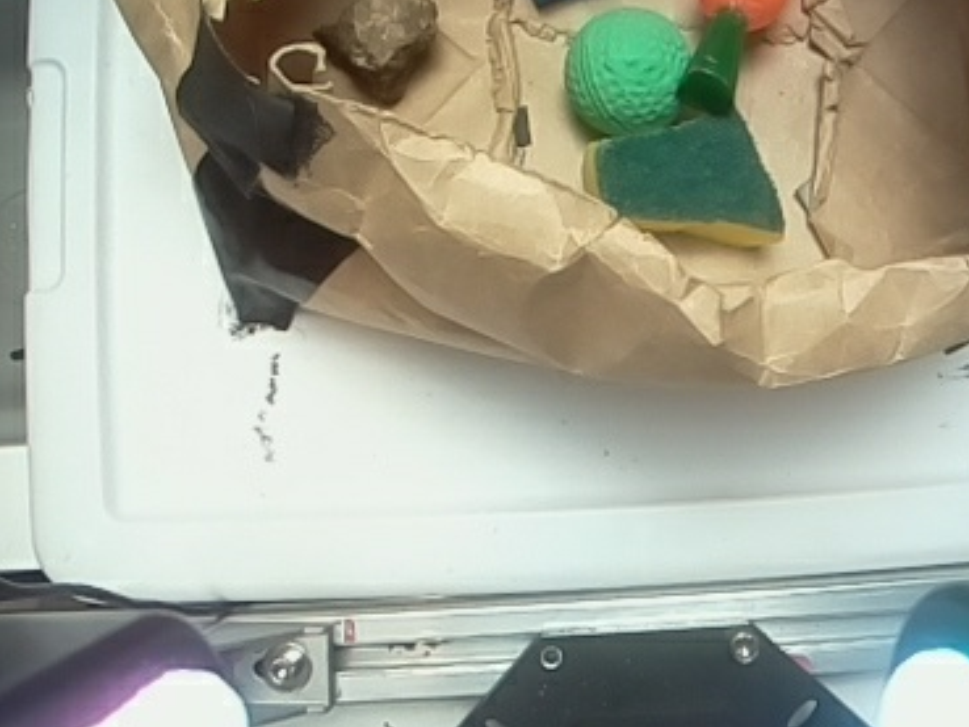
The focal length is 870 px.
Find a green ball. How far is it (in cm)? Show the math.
Location: (628, 53)
Opposite edges: (627, 9), (627, 132)
Apparent size = 132 - 9 = 123 px
Real size ≈ 3.9 cm
Distance from the camera = focal length * real size / apparent size = 870 * 3.9 / 123 = 27.6 cm
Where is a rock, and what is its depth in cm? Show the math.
Location: (379, 40)
Opposite edges: (354, 4), (419, 65)
Apparent size = sqrt((419 - 354)^2 + (65 - 4)^2) = 89 px
Real size ≈ 2.8 cm
Distance from the camera = focal length * real size / apparent size = 870 * 2.8 / 89 = 27.4 cm
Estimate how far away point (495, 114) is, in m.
0.30
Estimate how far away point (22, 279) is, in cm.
30.6
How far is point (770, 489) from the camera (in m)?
0.29
